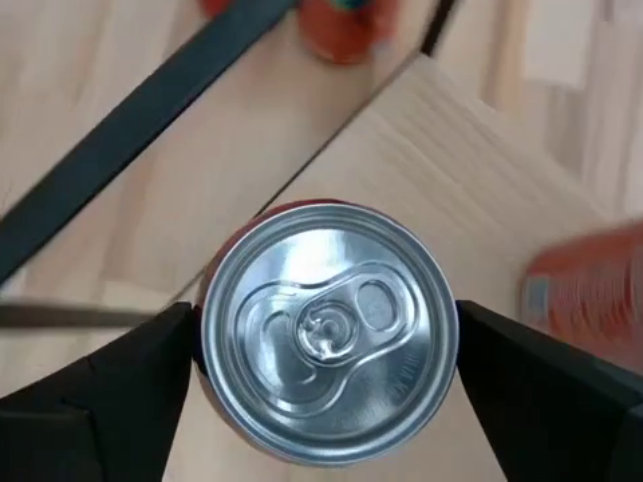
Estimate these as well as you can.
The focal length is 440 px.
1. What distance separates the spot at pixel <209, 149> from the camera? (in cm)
27.0cm or so.
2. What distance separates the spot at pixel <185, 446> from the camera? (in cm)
23.8cm or so.
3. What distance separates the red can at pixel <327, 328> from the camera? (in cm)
9.0cm or so.
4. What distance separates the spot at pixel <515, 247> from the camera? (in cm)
22.5cm or so.
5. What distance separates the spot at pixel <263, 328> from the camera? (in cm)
8.9cm or so.
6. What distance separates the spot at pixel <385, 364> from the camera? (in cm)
9.0cm or so.
